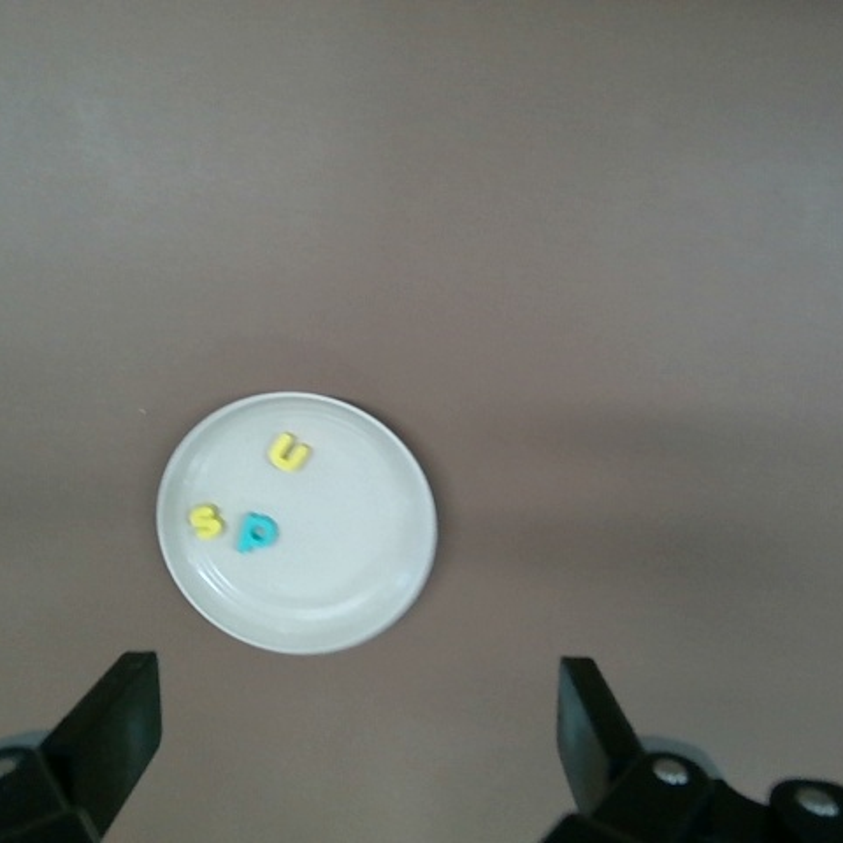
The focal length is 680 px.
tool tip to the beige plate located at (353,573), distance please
Roughly 0.355 m
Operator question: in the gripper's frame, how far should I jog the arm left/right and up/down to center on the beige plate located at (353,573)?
Left: 0.028 m, down: 0.093 m
